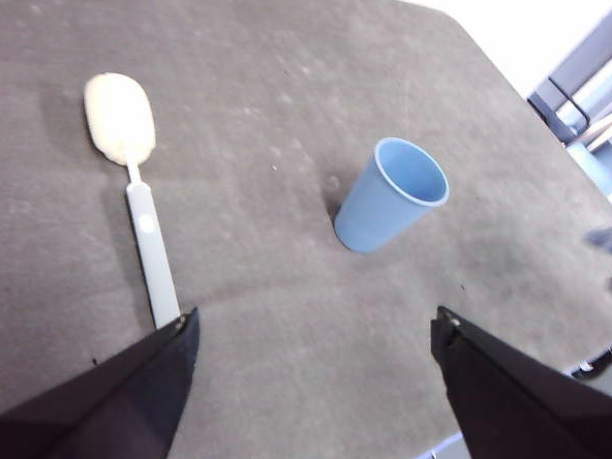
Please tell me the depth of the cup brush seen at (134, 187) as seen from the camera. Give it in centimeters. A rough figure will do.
40 centimeters
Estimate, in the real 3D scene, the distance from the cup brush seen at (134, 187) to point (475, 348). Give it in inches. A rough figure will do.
14 inches
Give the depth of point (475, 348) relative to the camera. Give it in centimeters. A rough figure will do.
10 centimeters
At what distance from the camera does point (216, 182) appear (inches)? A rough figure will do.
19 inches
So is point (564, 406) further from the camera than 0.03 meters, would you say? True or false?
true
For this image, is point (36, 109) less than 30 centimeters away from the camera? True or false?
false
